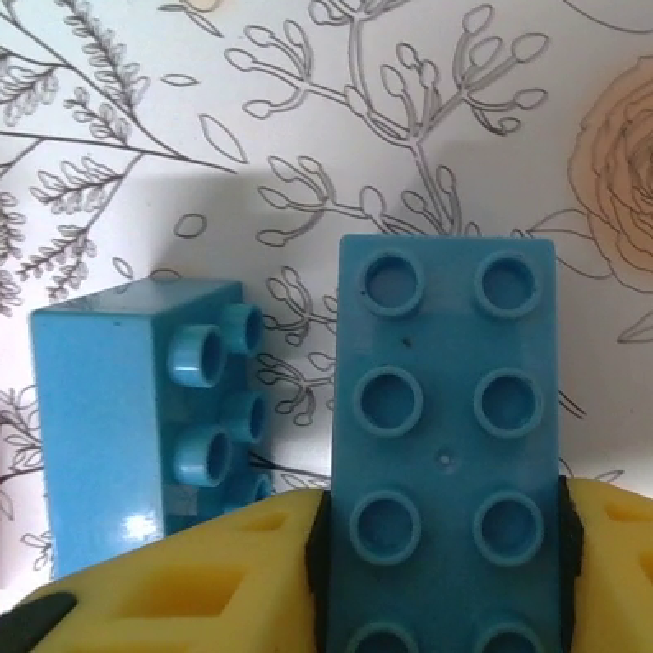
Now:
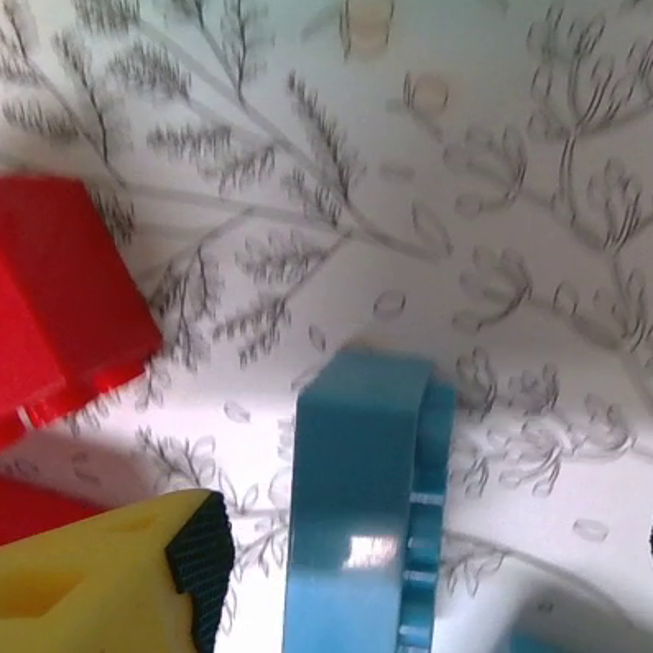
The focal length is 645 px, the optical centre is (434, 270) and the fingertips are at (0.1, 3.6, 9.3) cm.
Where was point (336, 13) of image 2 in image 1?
out of view
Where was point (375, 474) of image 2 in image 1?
[120, 398]
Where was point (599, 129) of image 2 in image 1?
[386, 8]
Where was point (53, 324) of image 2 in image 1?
out of view
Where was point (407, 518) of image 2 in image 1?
[160, 443]
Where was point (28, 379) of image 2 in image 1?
out of view
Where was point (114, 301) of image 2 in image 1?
out of view
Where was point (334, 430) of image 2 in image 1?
[71, 352]
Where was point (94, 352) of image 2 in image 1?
out of view
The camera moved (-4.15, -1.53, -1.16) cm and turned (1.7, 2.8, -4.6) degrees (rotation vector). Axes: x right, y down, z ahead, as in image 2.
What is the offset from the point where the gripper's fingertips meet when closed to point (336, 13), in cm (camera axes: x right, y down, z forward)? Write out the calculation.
In image 1: out of view, so can't triangulate
Estimated depth ≈ 12.3 cm
Right of the camera = (x - centre x) × depth / focal length = (336 - 434) × 12.3 / 645 = -1.9 cm
Down from the camera = (y - centre y) × depth / focal length = (13 - 270) × 12.3 / 645 = -4.9 cm
Offset = (right, down, depth) - fingertips = (-1.9, -4.9, 12.3) - (0.1, 3.6, 9.3) = (-2.0, -8.5, 3.0) cm
Would the fingertips close on that exact spot? no
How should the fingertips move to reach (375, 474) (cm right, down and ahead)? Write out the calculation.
In image 1: (120, 398)
Lens distortion: small
Corrected for the turn = (120, 398) rotated by (-1.7, -2.8, 4.6) degrees = (68, 394)
Parallax in x = 68 - 375 = -307 px
Pixels from centre = 68 - 434 = -366 px
Depth = (focal length × move right - pixels from centre × move ahead) / parallax = (645 × (-4.15) - (-366) × (-1.16)) / (-307) = (-2676.75 - 424.56) / (-307) = -3101.31 / (-307) = 10.1 cm
Right of the camera = (x - centre x) × depth / focal length = (375 - 434) × 10.1 / 645 = -0.9 cm
Down from the camera = (y - centre y) × depth / focal length = (474 - 270) × 10.1 / 645 = 3.2 cm
Offset = (right, down, depth) - fingertips = (-0.9, 3.2, 10.1) - (0.1, 3.6, 9.3) = (-1.0, -0.4, 0.8) cm
Would the fingertips close on that exact spot? maybe
